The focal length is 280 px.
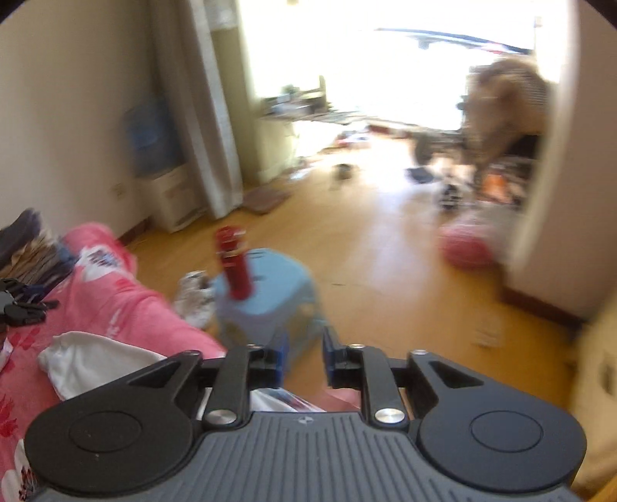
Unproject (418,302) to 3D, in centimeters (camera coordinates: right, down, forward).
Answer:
(43.3, 15.1, 105.0)

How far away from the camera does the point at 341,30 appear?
5.883 feet

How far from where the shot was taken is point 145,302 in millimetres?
493

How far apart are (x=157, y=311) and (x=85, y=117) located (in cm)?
128.8

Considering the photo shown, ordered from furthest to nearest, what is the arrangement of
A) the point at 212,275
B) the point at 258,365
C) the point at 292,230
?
the point at 292,230 > the point at 212,275 > the point at 258,365

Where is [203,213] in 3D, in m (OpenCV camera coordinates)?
(-0.622, -0.304, 1.641)

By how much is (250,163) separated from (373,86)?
1493 mm

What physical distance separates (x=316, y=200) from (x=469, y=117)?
97.2 cm

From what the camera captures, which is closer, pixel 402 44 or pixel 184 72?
pixel 184 72

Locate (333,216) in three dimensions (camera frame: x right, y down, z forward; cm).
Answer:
(14.4, -25.0, 151.6)

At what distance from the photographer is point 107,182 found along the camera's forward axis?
127.6cm

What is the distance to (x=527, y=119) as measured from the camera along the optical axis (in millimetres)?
742

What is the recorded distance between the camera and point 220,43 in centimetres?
118.8

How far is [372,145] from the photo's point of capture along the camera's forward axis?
227.7 centimetres

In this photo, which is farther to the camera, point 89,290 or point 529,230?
point 529,230

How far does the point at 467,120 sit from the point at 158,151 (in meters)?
1.489

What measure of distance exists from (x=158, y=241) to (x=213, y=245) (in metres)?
0.391

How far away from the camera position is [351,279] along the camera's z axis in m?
1.175

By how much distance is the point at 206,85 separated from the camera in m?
1.109

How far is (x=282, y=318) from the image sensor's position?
0.783 m

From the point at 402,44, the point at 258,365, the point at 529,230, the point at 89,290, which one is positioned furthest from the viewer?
the point at 402,44

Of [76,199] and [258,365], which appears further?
[76,199]

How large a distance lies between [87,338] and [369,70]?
9.068 feet
